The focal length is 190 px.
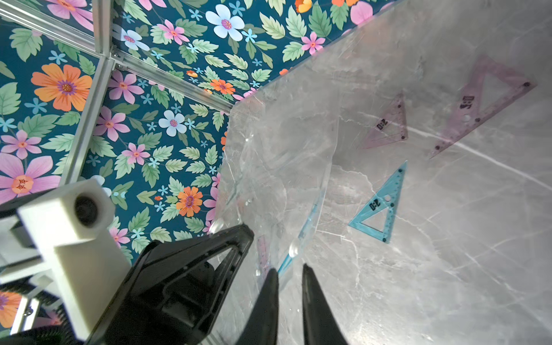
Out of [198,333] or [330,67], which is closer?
[198,333]

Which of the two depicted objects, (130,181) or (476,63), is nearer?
(476,63)

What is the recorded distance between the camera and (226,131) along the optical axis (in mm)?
781

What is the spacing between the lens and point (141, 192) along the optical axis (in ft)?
2.108

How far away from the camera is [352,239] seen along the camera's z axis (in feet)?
1.042

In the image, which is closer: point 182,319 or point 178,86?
point 182,319

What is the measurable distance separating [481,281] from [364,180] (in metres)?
0.169

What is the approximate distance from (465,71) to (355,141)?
6.45 inches

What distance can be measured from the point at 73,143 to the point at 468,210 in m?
0.838

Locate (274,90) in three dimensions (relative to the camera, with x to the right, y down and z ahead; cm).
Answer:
(-3.0, -21.7, 58.2)

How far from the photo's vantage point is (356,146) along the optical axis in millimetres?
346

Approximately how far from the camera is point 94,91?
54.8cm

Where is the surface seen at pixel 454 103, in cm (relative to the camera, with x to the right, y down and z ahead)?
(22.4, -7.9, 25.5)

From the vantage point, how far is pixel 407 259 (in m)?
0.258

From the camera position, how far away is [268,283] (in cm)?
8.7

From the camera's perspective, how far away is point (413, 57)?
0.305 meters

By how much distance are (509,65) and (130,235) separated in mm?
908

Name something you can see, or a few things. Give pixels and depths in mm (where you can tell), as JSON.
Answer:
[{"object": "pouch", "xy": [278, 167]}, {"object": "teal ruler", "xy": [310, 215], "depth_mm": 390}]
